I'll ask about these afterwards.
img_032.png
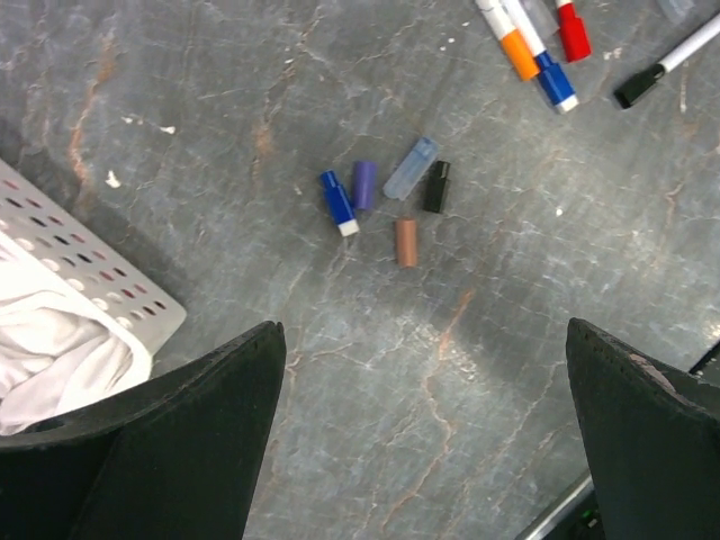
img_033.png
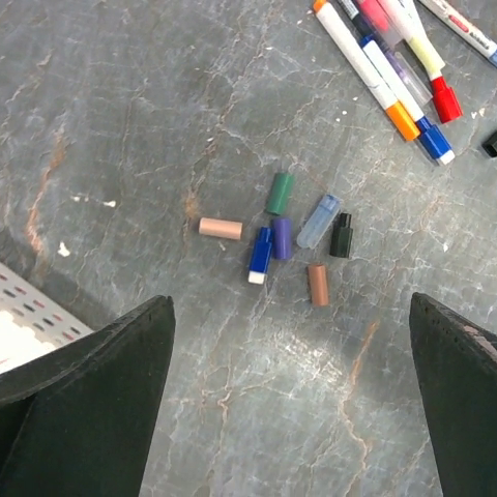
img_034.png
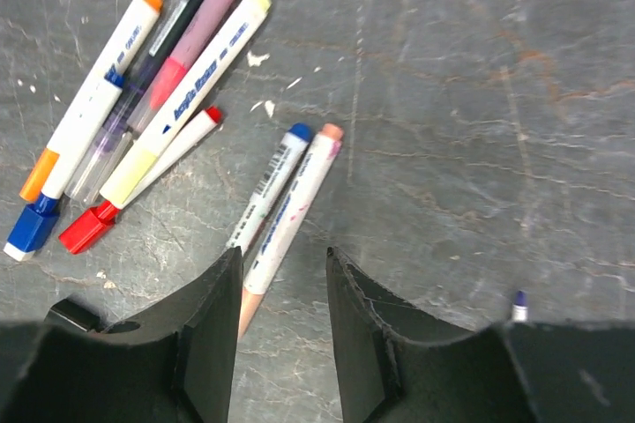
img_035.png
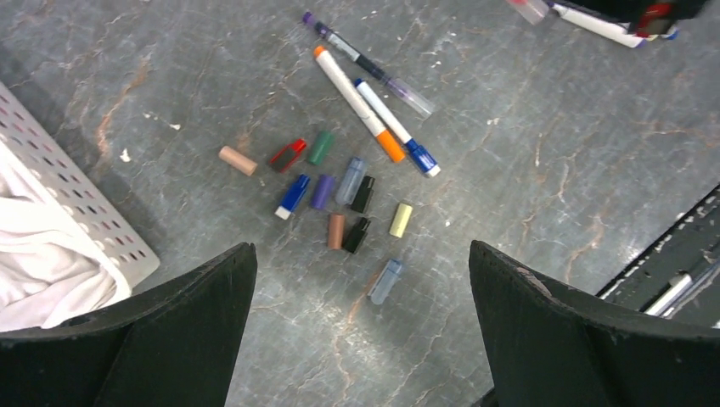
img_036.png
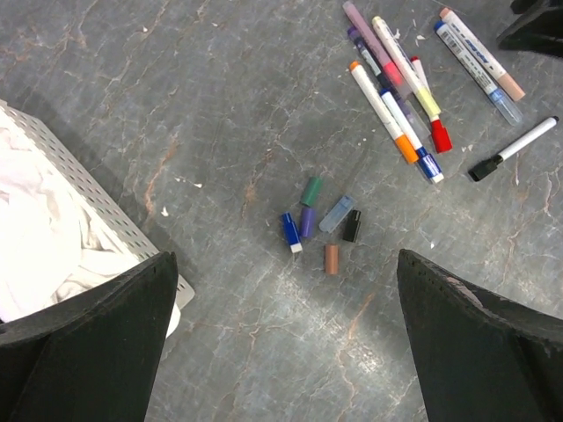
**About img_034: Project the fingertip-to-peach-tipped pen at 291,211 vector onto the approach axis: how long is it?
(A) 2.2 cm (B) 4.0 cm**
B

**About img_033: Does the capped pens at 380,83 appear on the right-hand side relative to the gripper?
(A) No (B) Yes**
B

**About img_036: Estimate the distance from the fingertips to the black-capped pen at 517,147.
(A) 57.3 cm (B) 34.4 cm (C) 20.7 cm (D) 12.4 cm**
B

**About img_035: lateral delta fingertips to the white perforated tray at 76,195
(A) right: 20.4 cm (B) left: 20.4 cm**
B

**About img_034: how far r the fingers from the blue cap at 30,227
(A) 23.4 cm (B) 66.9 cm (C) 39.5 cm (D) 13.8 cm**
D

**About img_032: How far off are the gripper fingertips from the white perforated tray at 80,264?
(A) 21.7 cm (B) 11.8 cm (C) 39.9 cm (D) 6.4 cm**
A

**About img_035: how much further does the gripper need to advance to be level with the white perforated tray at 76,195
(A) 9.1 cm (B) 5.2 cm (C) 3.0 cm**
A

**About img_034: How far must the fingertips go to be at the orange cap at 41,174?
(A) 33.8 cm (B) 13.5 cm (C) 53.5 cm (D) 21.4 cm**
B

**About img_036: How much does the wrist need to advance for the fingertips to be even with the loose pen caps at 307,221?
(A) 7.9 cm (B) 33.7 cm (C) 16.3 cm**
C

